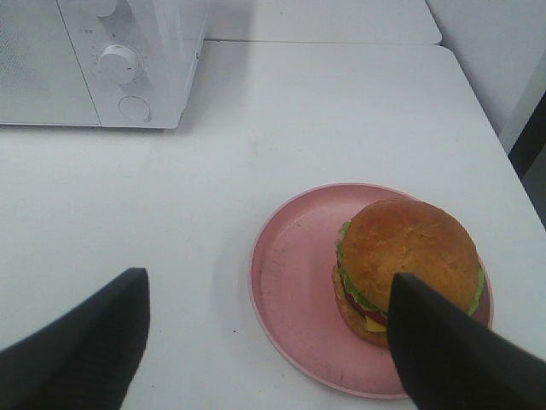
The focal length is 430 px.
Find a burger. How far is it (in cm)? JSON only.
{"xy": [409, 243], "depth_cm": 28.6}
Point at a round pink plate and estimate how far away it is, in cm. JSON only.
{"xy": [291, 265], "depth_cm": 40.0}
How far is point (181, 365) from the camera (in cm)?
34.7
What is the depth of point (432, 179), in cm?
48.9
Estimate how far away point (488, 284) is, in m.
0.38
